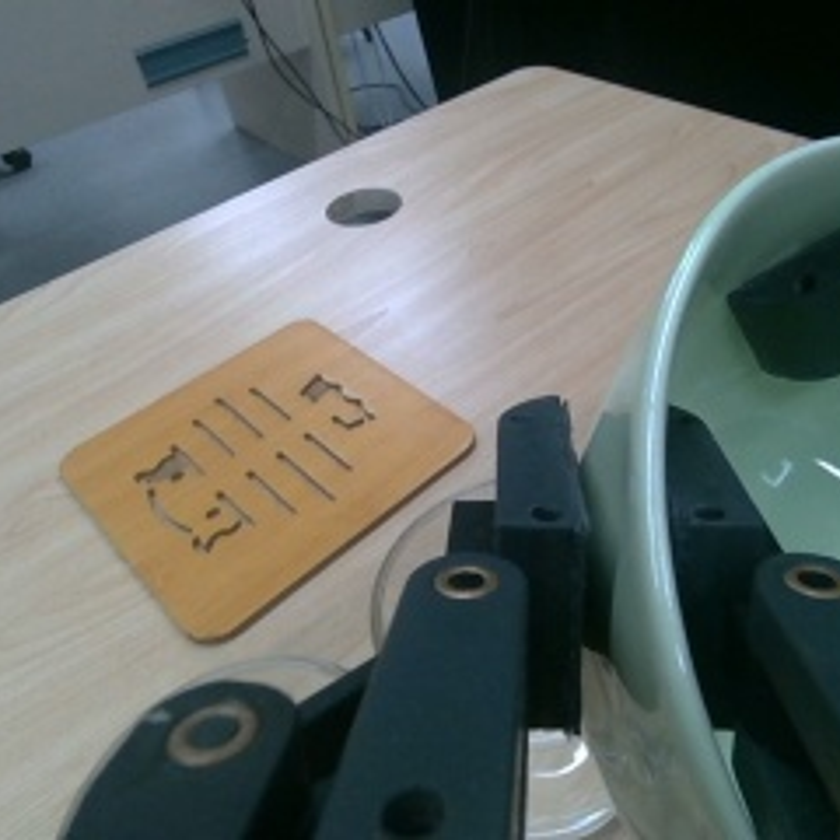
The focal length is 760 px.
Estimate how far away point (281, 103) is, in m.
1.777
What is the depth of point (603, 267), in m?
0.425
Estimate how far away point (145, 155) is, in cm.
196.7
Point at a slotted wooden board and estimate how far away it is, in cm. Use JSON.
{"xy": [253, 470], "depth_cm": 32.9}
